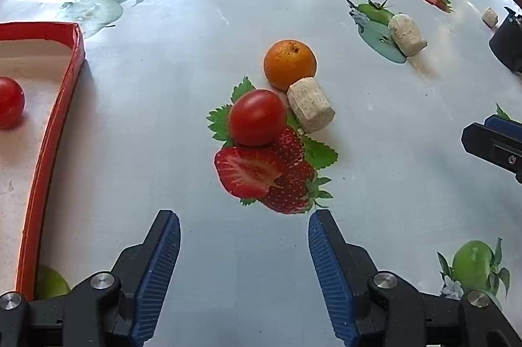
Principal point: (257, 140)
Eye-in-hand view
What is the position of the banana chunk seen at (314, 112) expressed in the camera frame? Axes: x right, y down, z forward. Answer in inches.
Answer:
(1.7, -0.5, 7.5)
